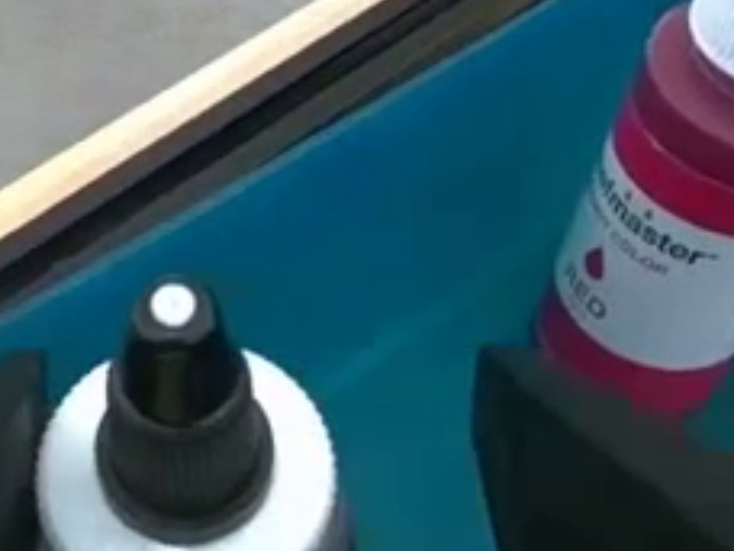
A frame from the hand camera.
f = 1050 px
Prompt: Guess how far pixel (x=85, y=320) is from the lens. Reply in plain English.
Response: From the viewpoint of this photo, pixel (x=85, y=320) is 5.5 in away.

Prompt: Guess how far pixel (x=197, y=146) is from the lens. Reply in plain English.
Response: From the viewpoint of this photo, pixel (x=197, y=146) is 8.8 in away.

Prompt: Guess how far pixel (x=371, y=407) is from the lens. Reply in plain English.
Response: From the viewpoint of this photo, pixel (x=371, y=407) is 8.1 in away.

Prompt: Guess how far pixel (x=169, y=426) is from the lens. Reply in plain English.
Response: From the viewpoint of this photo, pixel (x=169, y=426) is 3.1 in away.

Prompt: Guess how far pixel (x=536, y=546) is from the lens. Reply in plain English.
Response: From the viewpoint of this photo, pixel (x=536, y=546) is 3.8 in away.

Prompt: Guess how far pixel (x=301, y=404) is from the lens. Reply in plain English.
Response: From the viewpoint of this photo, pixel (x=301, y=404) is 3.7 in away.

